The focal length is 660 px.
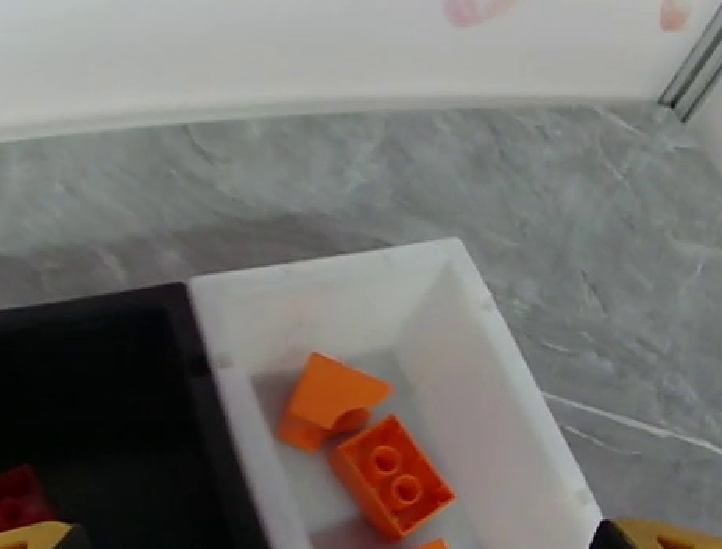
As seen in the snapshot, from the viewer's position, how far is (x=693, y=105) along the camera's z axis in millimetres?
604

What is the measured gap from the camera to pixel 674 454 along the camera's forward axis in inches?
13.80

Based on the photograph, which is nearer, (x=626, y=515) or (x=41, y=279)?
(x=41, y=279)

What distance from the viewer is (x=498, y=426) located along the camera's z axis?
0.265m

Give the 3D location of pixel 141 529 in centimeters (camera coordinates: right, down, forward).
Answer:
(-9.1, 10.7, 24.7)

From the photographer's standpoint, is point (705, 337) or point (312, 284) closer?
point (312, 284)

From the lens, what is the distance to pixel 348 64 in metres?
0.434

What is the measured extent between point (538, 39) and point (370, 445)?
359 millimetres

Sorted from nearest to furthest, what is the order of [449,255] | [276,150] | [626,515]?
[449,255]
[626,515]
[276,150]

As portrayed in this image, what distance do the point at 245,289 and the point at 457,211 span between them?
203 millimetres

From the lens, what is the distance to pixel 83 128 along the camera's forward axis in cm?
36.8

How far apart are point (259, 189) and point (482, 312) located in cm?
16.4

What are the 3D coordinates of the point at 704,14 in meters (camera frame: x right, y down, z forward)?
(0.339, -0.248, 0.535)

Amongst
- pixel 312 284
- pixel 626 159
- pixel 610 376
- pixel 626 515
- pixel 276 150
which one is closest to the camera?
pixel 312 284

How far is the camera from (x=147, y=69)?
37.2 centimetres

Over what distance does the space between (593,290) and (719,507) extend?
0.546ft

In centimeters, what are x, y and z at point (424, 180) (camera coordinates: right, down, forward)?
(4.1, -6.0, 41.7)

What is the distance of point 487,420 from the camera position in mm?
271

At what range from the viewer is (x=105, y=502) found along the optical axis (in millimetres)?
248

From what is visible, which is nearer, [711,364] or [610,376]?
[610,376]

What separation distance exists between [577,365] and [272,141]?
0.229 meters

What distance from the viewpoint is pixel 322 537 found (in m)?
0.270

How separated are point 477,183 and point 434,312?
0.163 meters
